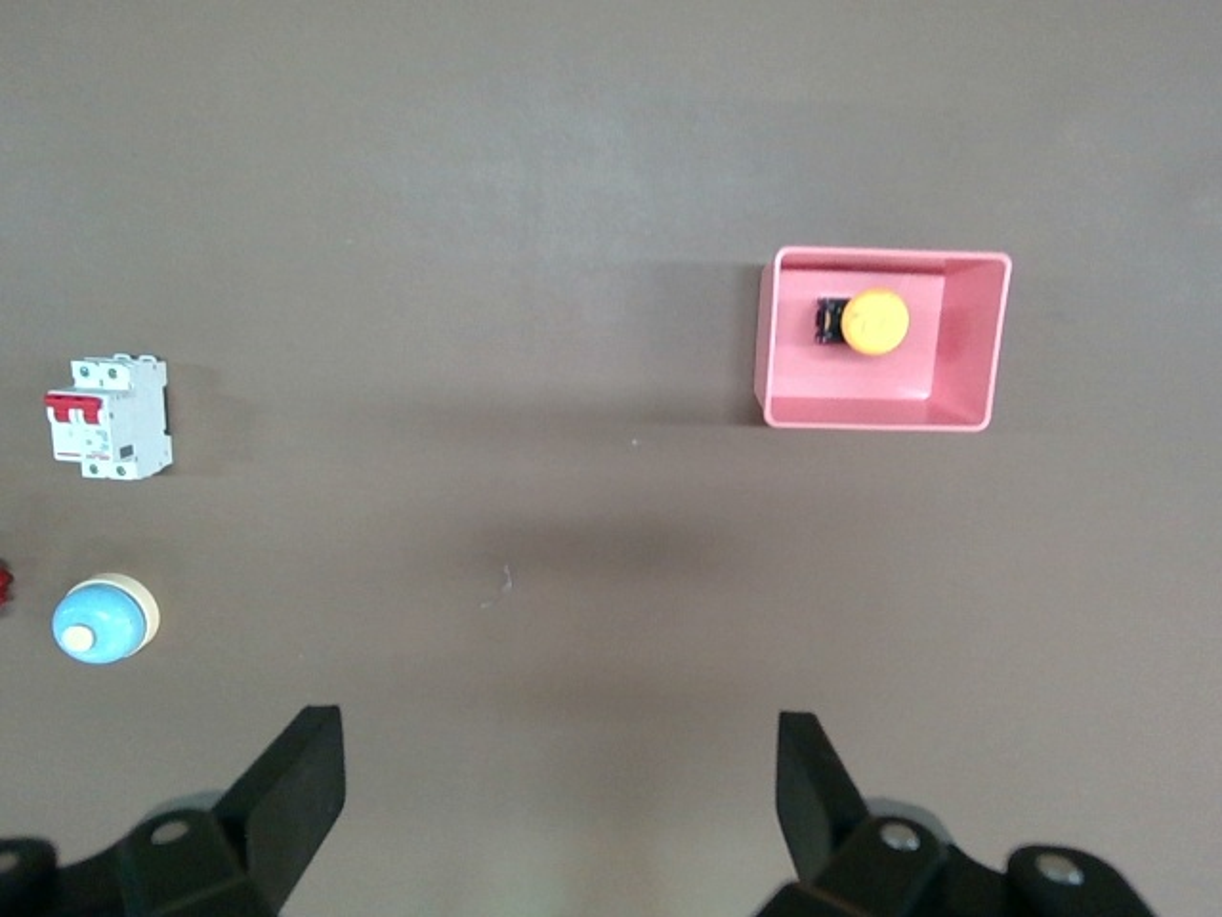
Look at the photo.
Determine the 3D coordinates of the yellow button in the camera frame, defined as x right, y down, z forward, and express them in centimetres.
(15.1, -8.1, 43.5)
